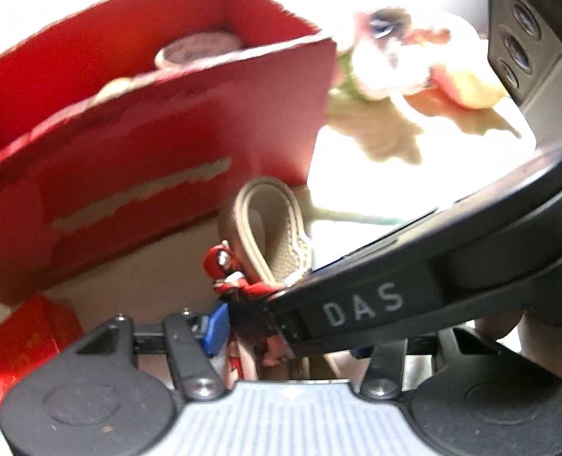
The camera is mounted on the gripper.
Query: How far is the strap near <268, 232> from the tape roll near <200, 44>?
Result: approx. 248mm
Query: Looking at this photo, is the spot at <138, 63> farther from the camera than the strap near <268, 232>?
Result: yes
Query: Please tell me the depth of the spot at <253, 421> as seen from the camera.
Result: approx. 50mm
